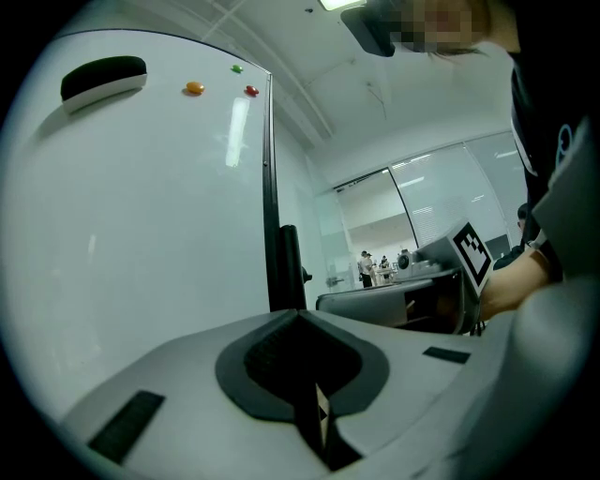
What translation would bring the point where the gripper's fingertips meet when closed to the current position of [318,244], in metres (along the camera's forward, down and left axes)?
(1.727, 0.038, -0.248)

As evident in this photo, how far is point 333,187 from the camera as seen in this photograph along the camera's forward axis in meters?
2.077

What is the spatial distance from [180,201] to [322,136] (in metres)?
2.841

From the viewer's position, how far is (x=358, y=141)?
1965 mm

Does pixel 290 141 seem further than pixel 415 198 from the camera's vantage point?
Yes

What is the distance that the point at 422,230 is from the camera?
4.559 feet

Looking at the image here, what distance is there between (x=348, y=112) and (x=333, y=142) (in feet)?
1.983

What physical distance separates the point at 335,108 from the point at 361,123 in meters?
0.532

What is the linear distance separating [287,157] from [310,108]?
101.9cm

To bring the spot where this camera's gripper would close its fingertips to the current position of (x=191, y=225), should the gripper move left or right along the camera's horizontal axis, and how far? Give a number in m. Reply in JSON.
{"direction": "left", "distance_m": 0.273}

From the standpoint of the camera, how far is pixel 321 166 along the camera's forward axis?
228.8cm

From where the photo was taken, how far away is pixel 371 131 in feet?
6.076

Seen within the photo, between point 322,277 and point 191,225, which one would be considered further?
point 322,277

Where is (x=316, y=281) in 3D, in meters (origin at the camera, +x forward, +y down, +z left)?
(1.529, 0.499, -0.196)

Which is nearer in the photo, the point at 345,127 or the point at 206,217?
the point at 206,217

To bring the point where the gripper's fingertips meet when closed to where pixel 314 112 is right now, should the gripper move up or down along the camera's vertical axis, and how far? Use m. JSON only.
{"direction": "up", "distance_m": 2.102}

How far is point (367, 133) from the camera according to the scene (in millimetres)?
1886

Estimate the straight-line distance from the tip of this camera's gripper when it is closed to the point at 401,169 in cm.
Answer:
227.3

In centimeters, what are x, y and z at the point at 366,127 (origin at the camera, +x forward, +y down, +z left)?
(190.2, -188.8, -114.7)

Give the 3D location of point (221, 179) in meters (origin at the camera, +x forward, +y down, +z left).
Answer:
(0.404, -0.188, 0.250)

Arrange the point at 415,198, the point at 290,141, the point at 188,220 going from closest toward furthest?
the point at 188,220 → the point at 415,198 → the point at 290,141

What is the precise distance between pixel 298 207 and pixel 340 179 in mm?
966

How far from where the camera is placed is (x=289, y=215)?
1412 millimetres

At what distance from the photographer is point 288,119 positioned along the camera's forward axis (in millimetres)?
1930

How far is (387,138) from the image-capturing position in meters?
1.709

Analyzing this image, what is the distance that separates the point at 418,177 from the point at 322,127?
1794mm

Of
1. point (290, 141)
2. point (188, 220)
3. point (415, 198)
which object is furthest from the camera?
point (290, 141)
